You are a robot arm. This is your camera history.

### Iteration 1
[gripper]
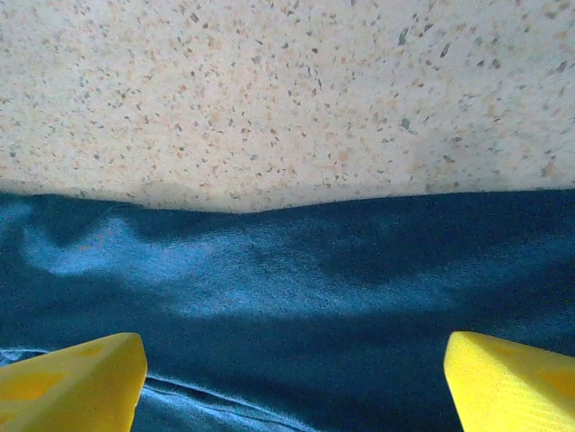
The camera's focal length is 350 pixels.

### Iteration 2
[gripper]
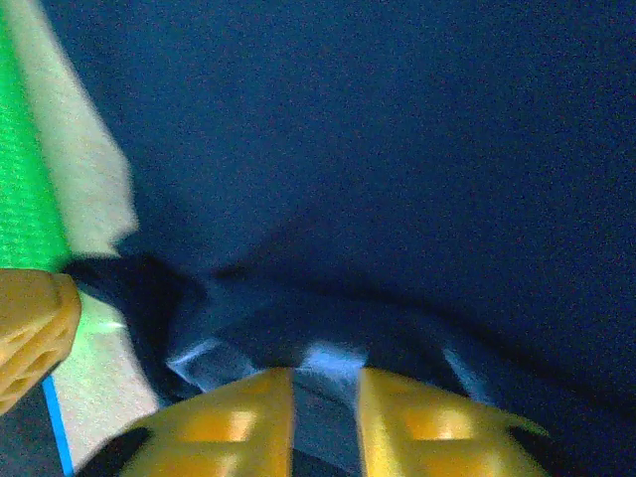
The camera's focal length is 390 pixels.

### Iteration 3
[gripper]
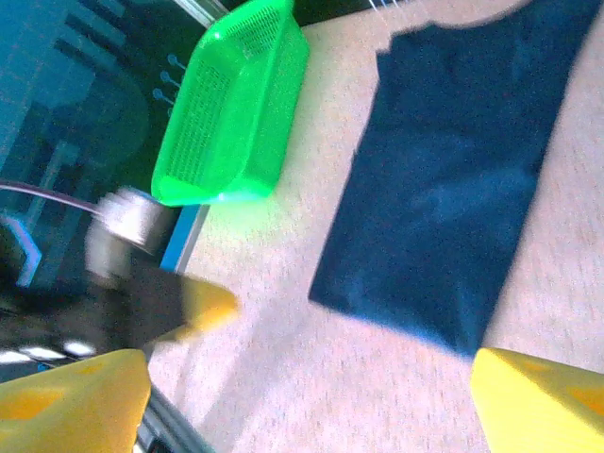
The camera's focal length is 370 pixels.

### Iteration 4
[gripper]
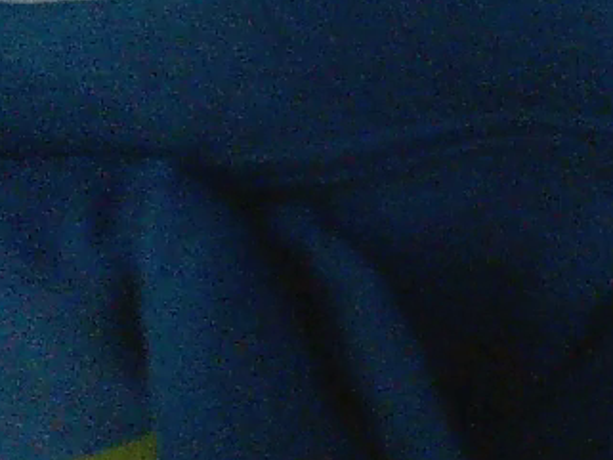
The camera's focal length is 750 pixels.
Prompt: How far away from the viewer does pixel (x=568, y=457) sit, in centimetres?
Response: 7.7 centimetres.

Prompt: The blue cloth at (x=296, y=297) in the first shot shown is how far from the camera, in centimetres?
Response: 15.9 centimetres.

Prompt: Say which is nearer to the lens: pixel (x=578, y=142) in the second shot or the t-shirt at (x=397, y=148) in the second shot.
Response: Pixel (x=578, y=142) in the second shot.

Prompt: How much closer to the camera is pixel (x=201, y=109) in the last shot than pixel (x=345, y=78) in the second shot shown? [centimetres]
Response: 2.2 centimetres.

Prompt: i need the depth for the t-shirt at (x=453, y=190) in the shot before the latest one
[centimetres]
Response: 39.0 centimetres.

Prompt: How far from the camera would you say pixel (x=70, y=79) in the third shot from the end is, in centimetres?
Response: 25.0 centimetres.

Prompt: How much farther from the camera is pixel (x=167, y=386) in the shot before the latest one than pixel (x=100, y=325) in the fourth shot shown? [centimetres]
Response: 52.4 centimetres.

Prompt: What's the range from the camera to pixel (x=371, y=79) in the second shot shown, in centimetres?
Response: 9.9 centimetres.

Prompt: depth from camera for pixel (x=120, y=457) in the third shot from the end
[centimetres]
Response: 5.6 centimetres.

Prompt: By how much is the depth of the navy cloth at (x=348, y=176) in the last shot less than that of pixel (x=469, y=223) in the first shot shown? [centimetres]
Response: 4.8 centimetres.

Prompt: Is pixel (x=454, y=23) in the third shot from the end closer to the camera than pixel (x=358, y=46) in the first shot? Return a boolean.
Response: True

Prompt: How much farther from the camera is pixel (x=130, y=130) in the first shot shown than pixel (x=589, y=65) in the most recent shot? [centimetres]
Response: 12.1 centimetres.

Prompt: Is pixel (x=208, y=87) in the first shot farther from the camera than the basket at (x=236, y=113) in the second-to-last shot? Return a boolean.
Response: False

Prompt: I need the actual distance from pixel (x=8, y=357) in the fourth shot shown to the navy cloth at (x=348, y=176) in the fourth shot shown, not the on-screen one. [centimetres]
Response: 4.6 centimetres.

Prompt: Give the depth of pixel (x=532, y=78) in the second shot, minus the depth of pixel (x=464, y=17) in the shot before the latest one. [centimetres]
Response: -38.6 centimetres.

